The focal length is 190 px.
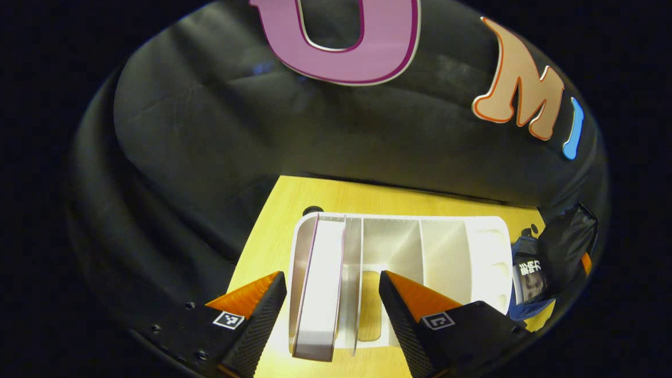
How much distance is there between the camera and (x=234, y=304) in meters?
0.075

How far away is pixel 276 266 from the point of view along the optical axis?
351mm

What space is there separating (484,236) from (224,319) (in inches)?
13.56

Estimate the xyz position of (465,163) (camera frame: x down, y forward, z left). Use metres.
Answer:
(-0.071, 0.348, -0.301)

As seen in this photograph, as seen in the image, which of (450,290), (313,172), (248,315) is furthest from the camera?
(313,172)

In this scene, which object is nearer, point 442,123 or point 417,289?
point 417,289

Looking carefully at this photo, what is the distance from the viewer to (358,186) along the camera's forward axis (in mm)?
529

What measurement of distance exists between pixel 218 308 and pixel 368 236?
24.1cm

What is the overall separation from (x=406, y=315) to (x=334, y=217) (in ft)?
0.563

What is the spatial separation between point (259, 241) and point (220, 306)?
1.145 feet

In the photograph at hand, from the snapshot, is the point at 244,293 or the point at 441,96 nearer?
the point at 244,293

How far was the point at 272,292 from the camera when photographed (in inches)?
3.99

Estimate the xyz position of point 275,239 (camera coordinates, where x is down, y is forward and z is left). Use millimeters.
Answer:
(132, 400, 143)

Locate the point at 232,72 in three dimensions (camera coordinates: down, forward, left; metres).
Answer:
(-0.260, 0.245, 0.198)

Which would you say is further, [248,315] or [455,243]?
[455,243]

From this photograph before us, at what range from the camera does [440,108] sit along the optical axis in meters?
0.256

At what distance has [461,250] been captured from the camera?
0.231m

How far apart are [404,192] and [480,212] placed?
0.291 metres

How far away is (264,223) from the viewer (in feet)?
1.405

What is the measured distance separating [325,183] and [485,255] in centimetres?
44.8

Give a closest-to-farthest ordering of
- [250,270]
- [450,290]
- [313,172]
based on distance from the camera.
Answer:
[450,290] → [250,270] → [313,172]

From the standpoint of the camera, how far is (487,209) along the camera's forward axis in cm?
47.0

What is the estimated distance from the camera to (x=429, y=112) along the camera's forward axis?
0.271 metres
